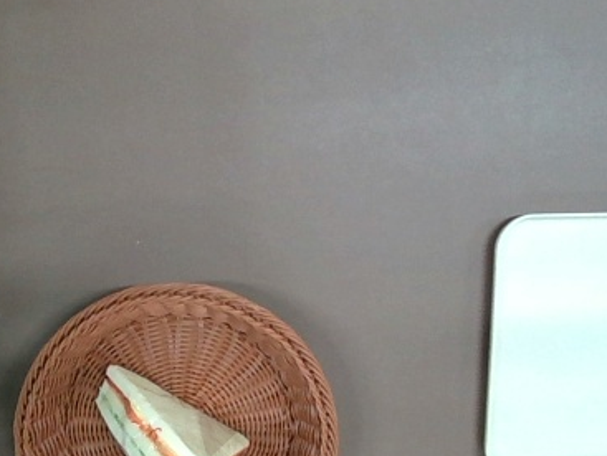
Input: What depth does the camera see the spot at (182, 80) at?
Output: Around 58.3 centimetres.
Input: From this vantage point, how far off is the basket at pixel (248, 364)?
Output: 60.0 centimetres or so.
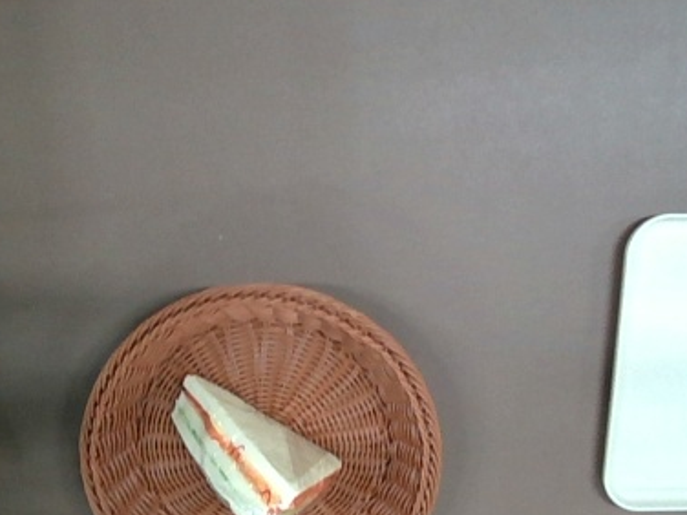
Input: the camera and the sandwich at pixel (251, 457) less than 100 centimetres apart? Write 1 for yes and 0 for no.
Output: 1
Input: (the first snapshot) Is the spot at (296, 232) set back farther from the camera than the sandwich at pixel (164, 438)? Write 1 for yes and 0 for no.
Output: 1
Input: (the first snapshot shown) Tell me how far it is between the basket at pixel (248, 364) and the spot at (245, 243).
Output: Estimated: 11.4 centimetres.
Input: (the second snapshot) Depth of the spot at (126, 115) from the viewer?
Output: Roughly 57.3 centimetres from the viewpoint.
